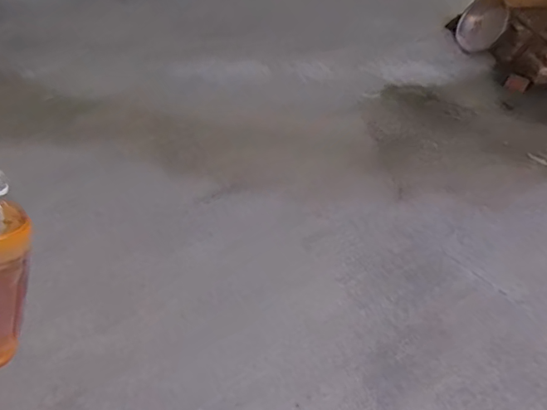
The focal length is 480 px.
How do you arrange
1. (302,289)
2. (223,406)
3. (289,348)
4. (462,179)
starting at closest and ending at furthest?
(223,406), (289,348), (302,289), (462,179)

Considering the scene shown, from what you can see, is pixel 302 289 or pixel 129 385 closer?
pixel 129 385

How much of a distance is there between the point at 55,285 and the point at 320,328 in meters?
0.92

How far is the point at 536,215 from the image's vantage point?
7.116 ft

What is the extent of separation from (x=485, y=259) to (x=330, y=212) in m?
0.59

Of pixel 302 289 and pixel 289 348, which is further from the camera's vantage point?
pixel 302 289

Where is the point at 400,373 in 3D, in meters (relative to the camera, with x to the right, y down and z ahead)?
(0.380, 0.513, 1.536)

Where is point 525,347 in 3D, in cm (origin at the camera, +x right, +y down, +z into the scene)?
(80.5, 46.3, 169.1)

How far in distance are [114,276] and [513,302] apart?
1.40m

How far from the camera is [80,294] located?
5.178 ft

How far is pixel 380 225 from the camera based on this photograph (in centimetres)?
199.2

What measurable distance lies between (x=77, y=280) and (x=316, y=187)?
3.380ft

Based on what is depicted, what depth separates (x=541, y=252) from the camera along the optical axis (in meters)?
2.00

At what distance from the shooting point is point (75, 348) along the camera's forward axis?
144.4cm

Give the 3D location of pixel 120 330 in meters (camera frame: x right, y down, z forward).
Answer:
(-0.496, 0.408, 1.508)

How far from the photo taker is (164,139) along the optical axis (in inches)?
84.00

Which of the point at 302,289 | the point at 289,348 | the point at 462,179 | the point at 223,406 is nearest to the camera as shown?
the point at 223,406

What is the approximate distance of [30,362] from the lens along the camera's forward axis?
136.9 centimetres

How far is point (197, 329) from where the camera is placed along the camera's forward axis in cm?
153.4

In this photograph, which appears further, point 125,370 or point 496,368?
point 496,368

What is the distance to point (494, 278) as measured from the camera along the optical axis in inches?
74.07

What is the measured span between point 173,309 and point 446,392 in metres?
0.87

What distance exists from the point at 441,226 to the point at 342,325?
68.0 centimetres
